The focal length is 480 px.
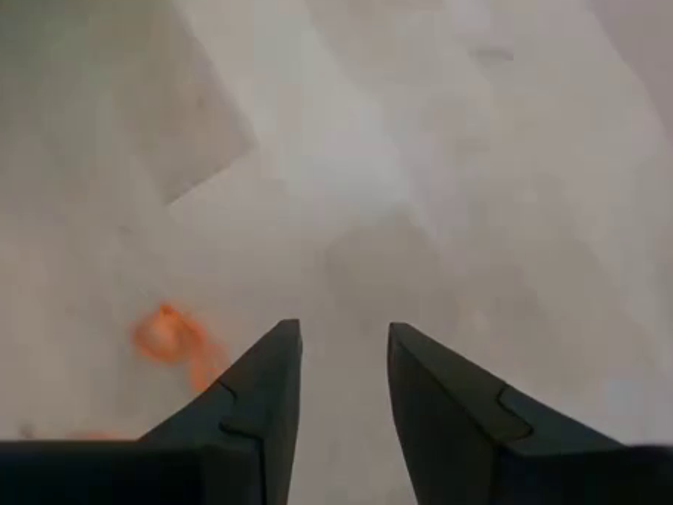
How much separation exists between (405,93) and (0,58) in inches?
7.22

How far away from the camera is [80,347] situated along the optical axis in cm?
20.8

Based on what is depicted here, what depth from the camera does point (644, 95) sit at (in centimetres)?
19.2

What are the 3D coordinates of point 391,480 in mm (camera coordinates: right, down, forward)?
(23, 96, 201)

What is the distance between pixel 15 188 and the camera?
209mm

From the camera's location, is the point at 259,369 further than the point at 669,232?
No

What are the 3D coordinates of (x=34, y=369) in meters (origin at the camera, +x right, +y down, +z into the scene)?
(-0.140, 0.054, 0.210)

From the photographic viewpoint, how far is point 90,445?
0.110 ft

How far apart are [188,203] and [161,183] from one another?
0.049 feet

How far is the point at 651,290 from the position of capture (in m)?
0.193

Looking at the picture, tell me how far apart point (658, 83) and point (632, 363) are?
0.108m

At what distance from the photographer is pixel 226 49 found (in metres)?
0.201

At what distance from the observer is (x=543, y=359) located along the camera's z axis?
0.643 feet

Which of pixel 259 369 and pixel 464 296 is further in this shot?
pixel 464 296

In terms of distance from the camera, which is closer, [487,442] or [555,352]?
[487,442]

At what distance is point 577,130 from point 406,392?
14.9cm

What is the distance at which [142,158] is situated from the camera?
0.672 feet

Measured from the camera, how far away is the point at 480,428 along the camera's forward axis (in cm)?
6.4

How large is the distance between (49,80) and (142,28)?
1.94 inches

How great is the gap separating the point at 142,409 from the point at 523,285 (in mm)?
172

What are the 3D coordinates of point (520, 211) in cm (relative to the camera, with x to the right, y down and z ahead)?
(7.2, -1.6, 19.5)
